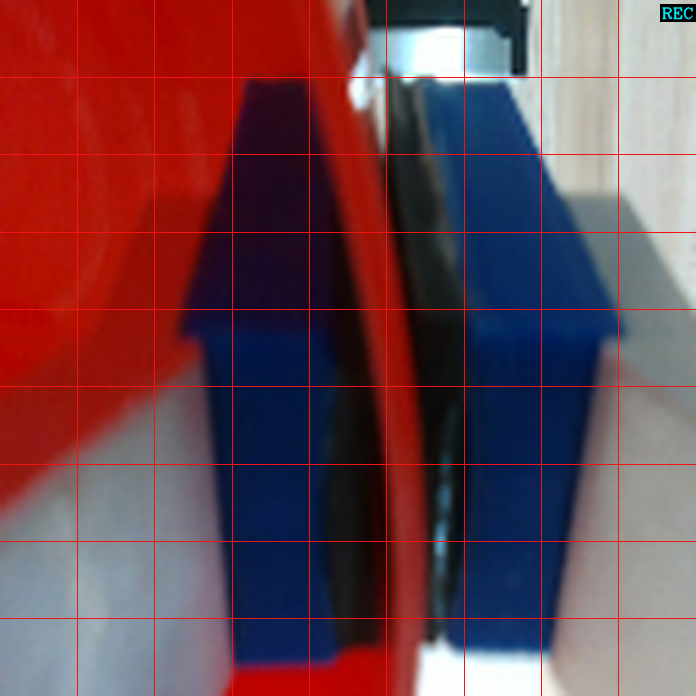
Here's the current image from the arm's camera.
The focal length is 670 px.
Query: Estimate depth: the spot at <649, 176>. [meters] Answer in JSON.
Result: {"estimate_m": 0.351}
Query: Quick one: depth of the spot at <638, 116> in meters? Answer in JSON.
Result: {"estimate_m": 0.343}
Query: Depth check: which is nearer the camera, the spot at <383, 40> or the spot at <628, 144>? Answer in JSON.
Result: {"estimate": "spot at <383, 40>"}
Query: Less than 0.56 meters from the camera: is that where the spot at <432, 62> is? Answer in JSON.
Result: {"estimate": true}
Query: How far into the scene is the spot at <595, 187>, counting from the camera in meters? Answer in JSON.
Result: {"estimate_m": 0.347}
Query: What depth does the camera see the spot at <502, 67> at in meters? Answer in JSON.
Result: {"estimate_m": 0.286}
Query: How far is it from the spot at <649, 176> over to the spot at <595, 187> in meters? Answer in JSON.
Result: {"estimate_m": 0.030}
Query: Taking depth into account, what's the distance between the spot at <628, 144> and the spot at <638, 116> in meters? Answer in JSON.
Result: {"estimate_m": 0.011}
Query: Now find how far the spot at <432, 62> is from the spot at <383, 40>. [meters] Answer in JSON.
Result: {"estimate_m": 0.022}
